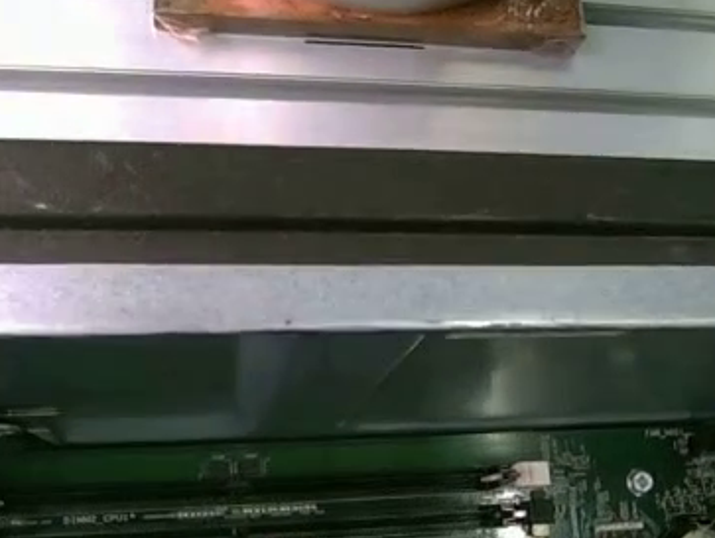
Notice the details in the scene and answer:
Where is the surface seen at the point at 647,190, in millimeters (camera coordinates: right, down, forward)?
(30, -8, 82)

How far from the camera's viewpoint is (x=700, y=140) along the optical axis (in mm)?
300

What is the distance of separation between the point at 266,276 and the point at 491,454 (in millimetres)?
160

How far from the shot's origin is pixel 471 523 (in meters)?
0.21

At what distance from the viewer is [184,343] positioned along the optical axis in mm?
77

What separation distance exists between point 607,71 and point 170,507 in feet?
0.74

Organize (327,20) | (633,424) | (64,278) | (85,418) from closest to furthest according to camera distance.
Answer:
1. (64,278)
2. (85,418)
3. (633,424)
4. (327,20)

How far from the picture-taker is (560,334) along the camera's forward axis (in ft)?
0.26

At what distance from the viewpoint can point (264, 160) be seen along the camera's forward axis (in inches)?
2.99

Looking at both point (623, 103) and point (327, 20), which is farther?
point (623, 103)

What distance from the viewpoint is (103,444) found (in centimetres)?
20.2

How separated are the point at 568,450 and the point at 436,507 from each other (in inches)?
1.76

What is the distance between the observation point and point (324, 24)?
0.28 meters

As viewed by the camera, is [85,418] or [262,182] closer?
[262,182]

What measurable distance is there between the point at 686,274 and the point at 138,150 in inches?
2.22

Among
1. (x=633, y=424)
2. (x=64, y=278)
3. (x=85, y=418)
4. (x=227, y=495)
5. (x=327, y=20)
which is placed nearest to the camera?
(x=64, y=278)

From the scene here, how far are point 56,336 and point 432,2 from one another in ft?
0.80

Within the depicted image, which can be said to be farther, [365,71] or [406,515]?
[365,71]

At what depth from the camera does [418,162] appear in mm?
78

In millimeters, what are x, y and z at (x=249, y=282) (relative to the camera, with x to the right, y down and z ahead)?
(-10, 1, 73)

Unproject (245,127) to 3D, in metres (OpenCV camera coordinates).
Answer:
(-0.038, -0.048, 0.270)

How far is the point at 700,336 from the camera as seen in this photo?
0.08 meters

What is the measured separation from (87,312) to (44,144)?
0.02 meters
